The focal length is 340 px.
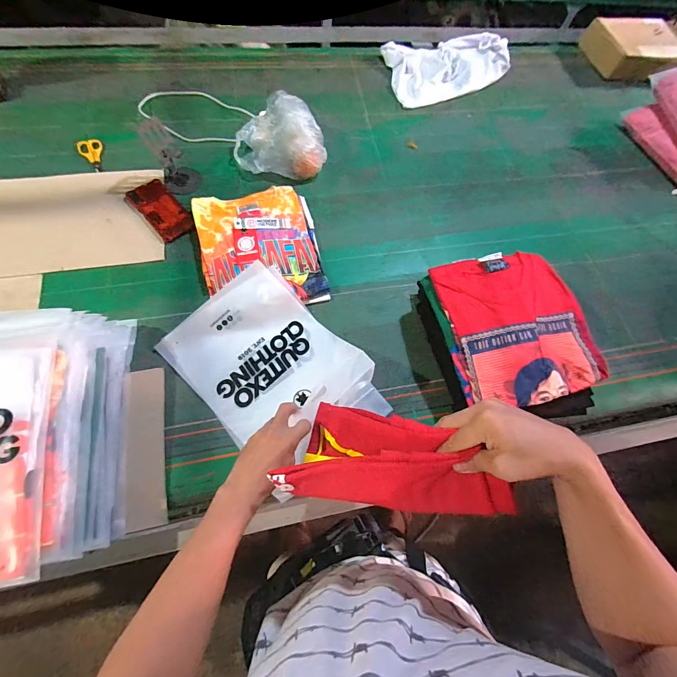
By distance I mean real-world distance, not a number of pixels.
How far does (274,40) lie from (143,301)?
1.413 metres

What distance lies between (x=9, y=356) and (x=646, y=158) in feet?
4.918

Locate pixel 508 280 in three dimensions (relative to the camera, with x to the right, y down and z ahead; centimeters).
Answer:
(29.7, -10.2, 59.4)

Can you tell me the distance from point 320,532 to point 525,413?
0.413 meters

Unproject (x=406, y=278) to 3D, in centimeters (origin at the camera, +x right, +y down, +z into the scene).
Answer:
(14.5, -12.8, 72.7)

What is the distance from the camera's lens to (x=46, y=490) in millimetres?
423

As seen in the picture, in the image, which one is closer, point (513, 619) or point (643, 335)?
point (643, 335)

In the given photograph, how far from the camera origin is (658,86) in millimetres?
937

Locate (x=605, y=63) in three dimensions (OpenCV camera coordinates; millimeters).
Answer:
(854, -881, 1087)

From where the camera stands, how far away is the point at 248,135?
81.7cm

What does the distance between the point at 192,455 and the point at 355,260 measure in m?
0.490

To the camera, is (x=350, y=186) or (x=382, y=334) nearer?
(x=382, y=334)

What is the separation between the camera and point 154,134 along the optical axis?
0.693 metres

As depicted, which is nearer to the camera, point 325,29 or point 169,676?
point 169,676

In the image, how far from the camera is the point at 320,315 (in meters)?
0.679

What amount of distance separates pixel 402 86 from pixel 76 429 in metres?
1.147

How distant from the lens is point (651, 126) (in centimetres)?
94.7

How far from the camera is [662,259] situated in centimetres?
77.3

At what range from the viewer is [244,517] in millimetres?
413

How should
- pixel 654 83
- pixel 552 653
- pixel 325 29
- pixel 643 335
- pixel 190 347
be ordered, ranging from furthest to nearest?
1. pixel 325 29
2. pixel 552 653
3. pixel 654 83
4. pixel 643 335
5. pixel 190 347

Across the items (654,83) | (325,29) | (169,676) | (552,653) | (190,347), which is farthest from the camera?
(325,29)

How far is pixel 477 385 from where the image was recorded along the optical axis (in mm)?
556

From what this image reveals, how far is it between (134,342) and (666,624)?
76.7 cm
